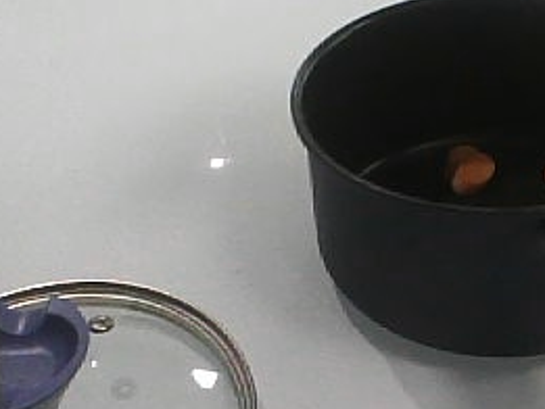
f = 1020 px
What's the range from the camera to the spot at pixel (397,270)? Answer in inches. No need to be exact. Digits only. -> 16
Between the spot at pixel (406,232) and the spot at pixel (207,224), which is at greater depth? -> spot at pixel (207,224)
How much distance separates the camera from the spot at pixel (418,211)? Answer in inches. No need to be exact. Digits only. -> 15
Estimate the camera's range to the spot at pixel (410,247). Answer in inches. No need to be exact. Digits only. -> 15
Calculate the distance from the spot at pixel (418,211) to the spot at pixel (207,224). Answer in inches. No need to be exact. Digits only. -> 6
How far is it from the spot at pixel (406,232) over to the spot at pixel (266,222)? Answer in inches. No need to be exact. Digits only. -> 5
